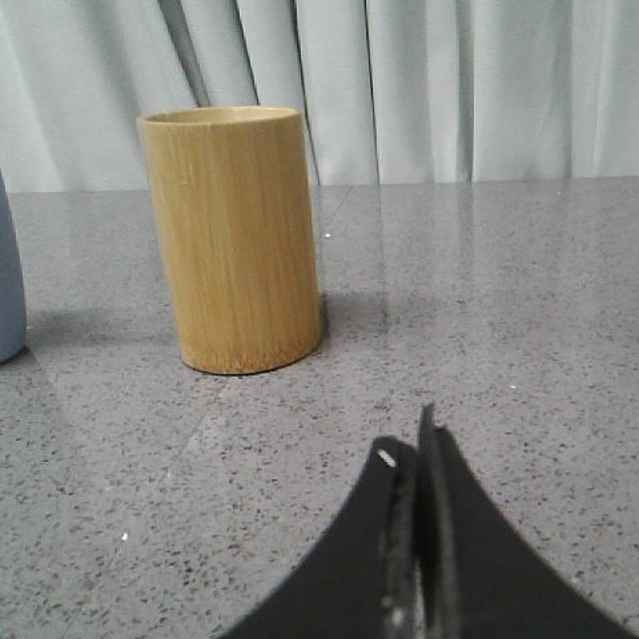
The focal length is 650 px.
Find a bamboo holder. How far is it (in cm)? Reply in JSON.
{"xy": [226, 167], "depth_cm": 30.9}
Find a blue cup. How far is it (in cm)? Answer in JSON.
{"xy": [1, 286], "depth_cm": 36.4}
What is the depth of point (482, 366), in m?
0.347
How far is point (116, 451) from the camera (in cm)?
29.2
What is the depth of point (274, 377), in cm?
34.7
